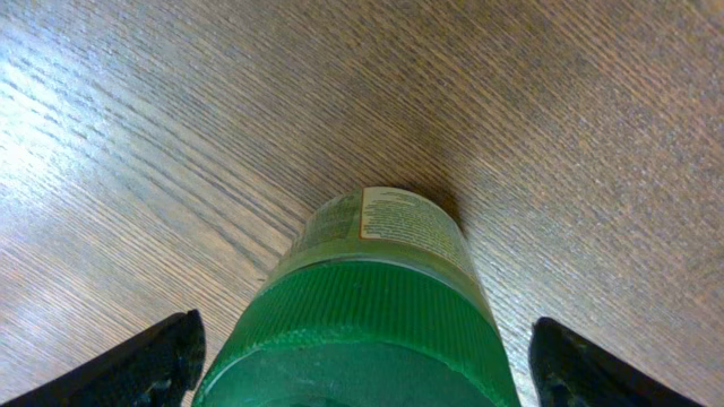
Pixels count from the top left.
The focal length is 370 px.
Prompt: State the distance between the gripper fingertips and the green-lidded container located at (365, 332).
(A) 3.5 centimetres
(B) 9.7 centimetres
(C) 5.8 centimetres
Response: A

